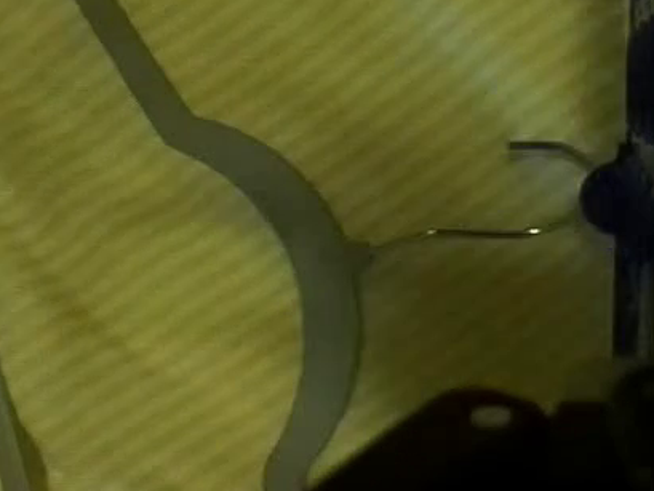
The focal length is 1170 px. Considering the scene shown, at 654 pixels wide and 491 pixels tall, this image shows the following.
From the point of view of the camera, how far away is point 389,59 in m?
0.391

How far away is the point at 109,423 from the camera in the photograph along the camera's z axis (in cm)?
43.7

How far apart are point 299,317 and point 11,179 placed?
117 mm

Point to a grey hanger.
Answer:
[325,298]

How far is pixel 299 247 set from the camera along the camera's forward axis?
1.336 ft

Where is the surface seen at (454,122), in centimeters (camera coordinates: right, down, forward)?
(4.3, -4.1, 38.7)

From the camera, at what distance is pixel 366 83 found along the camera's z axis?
0.395 metres

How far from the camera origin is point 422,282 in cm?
39.6

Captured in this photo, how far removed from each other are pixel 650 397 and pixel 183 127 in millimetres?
311

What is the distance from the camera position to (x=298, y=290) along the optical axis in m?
0.409

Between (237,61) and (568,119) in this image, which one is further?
(237,61)

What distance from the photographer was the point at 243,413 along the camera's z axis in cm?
42.0

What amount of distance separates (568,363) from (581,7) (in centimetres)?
11.8

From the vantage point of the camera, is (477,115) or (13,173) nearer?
(477,115)

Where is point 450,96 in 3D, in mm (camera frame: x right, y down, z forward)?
(41, -49, 387)

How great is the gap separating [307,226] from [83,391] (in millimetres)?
103

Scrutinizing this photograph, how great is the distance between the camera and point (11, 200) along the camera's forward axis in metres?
0.443
